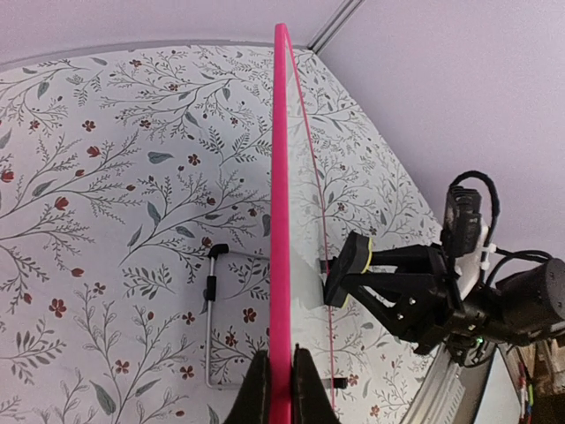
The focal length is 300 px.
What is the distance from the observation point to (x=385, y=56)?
0.658 m

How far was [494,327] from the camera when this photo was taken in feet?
0.753

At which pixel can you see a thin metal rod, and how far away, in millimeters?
(208, 327), 281 millimeters

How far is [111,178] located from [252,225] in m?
0.176

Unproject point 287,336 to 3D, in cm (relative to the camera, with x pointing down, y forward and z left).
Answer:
(3.8, 8.5, -0.2)

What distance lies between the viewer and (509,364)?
0.590 meters

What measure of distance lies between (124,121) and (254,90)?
0.806 ft

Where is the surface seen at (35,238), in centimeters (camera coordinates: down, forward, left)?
(2.9, 22.2, 23.4)

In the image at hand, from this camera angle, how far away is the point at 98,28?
34.8 cm

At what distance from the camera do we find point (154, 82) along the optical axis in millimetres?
386

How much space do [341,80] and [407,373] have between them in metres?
0.709

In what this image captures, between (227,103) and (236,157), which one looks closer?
(236,157)

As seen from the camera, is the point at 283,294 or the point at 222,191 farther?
the point at 222,191

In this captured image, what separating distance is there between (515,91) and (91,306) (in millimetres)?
803

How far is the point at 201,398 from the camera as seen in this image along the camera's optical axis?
24.2 cm

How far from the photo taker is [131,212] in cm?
29.2

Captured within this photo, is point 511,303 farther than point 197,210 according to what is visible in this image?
No

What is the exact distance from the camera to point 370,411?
32.6 cm
